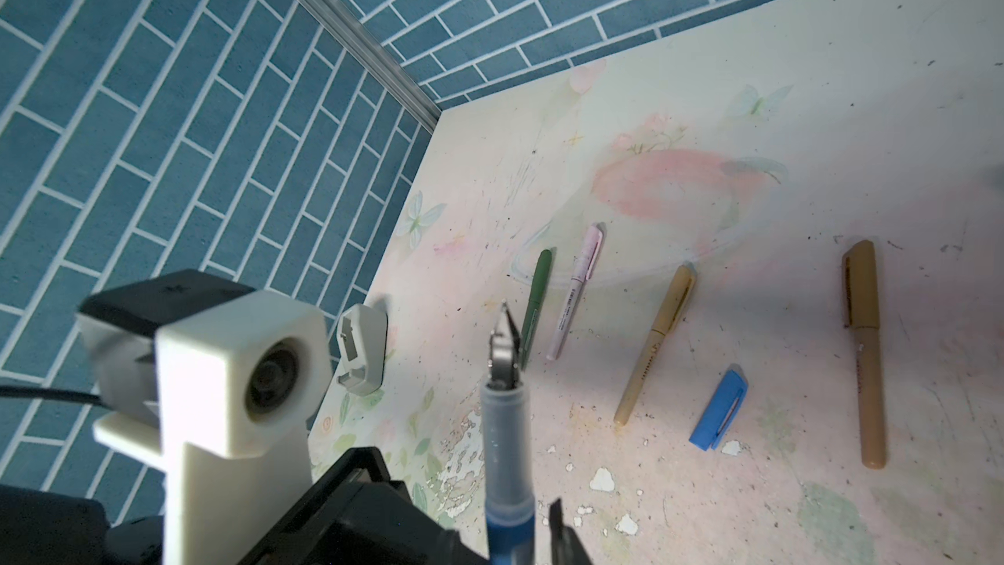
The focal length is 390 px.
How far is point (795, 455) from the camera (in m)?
0.258
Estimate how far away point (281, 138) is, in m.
0.595
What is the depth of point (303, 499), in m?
0.131
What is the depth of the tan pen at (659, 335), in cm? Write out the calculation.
True size ≈ 13.8 cm
Opposite edges: (619, 425), (690, 267)
Size in pixels = sqrt((690 - 619)^2 + (425 - 267)^2) = 173 px
Distance = focal length * true size / size in pixels = 390 * 13.8 / 173 = 31.1 cm
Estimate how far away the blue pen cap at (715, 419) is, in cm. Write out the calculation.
True size ≈ 5.8 cm
Opposite edges: (700, 448), (740, 375)
Size in pixels = sqrt((740 - 700)^2 + (448 - 375)^2) = 83 px
Distance = focal length * true size / size in pixels = 390 * 5.8 / 83 = 27.3 cm
